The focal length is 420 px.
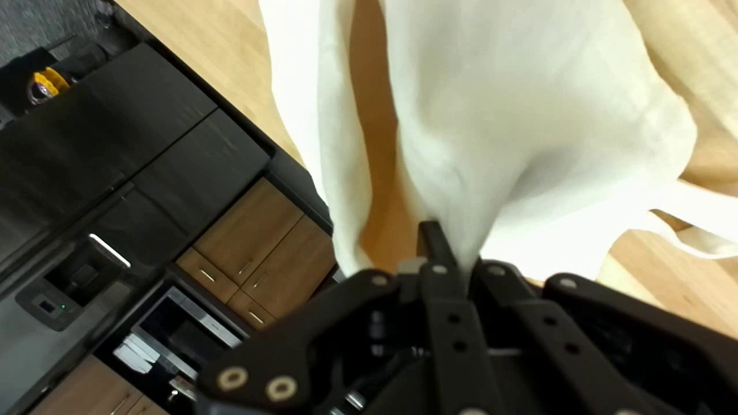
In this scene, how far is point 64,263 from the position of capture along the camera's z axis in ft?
5.006

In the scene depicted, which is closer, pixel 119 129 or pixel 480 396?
pixel 480 396

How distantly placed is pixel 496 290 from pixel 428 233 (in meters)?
0.043

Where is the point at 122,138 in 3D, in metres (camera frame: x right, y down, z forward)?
(-1.041, -0.293, 1.781)

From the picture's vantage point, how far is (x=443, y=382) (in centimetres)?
7.4

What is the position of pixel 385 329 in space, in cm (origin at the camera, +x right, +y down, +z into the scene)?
(0.5, 3.5, 12.0)

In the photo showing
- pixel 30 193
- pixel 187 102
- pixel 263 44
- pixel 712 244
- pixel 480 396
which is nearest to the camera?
pixel 480 396

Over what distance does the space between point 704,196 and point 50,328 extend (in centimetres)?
181.5

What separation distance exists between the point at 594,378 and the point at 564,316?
0.076 feet

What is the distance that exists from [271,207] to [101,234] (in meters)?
0.827

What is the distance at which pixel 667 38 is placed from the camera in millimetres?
193

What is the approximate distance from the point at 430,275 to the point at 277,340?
5.0 cm

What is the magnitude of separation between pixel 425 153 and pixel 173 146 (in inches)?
78.21

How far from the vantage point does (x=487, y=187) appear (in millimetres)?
155

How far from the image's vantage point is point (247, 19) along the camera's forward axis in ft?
1.096

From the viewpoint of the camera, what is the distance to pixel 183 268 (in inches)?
73.04

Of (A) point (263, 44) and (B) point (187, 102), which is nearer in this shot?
(A) point (263, 44)

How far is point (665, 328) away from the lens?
0.101 meters

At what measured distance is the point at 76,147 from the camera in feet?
5.474

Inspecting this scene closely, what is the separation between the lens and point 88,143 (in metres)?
1.697

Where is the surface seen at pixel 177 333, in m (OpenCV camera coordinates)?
(-0.858, 0.563, 1.886)

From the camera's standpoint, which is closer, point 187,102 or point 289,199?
point 187,102

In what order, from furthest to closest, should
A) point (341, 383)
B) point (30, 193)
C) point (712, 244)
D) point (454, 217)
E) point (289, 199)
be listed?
point (289, 199) > point (30, 193) > point (712, 244) > point (454, 217) > point (341, 383)
